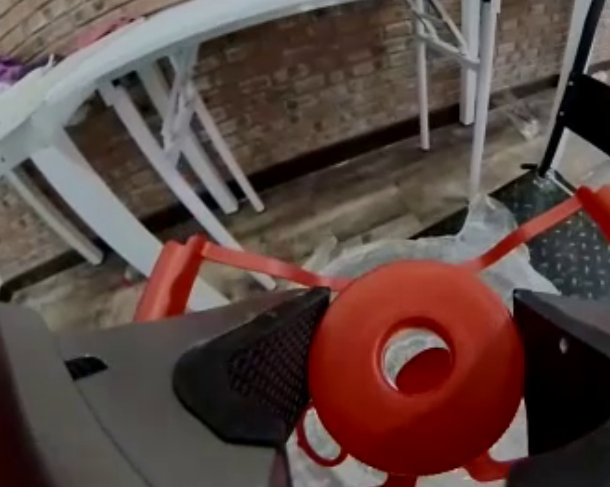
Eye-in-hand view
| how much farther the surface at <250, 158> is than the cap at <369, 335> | 1.02 metres |
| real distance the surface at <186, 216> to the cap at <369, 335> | 1.30 metres |
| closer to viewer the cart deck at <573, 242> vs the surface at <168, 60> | the cart deck at <573, 242> |
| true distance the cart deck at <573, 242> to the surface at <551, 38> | 1.15 metres |
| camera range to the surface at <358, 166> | 1.11 metres |
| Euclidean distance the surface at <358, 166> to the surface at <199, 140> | 0.61 metres |
